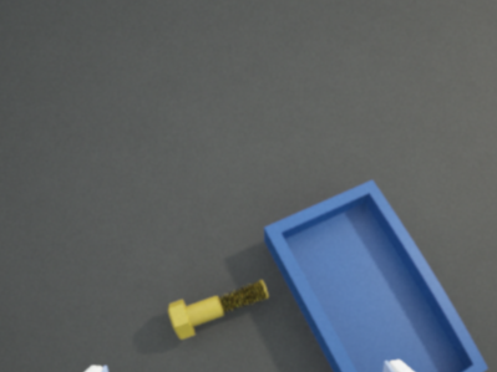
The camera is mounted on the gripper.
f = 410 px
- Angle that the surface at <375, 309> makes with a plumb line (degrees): 90
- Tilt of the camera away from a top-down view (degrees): 31
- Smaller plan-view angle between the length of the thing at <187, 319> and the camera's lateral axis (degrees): 21
